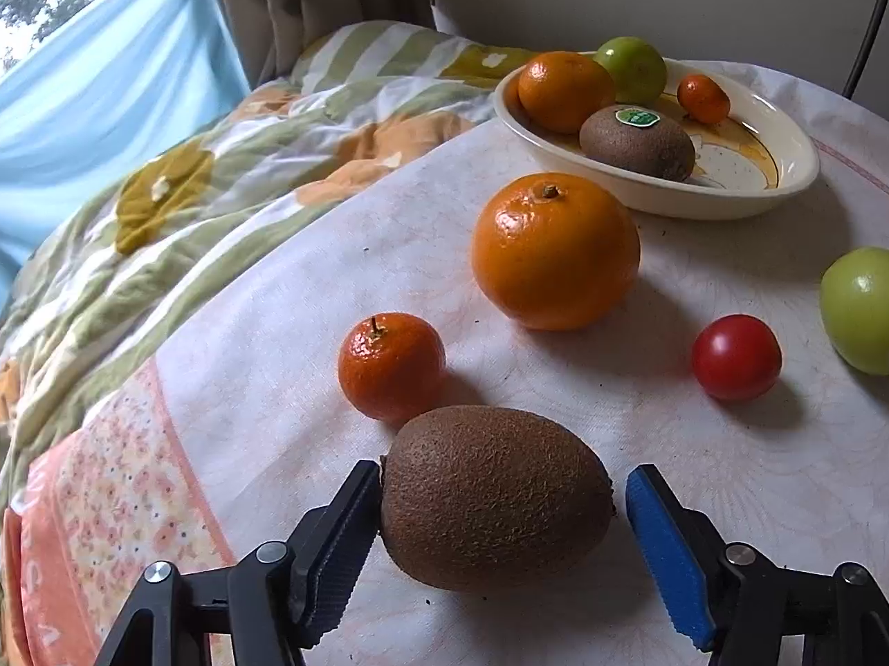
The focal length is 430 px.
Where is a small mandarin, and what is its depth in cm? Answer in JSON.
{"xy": [391, 366], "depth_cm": 12.6}
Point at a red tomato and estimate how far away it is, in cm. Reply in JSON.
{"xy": [737, 357], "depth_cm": 12.5}
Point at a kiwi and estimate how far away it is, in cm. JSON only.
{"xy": [497, 497], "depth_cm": 9.0}
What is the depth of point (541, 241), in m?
0.128
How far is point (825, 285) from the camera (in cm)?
14.0
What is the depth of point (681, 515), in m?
0.086
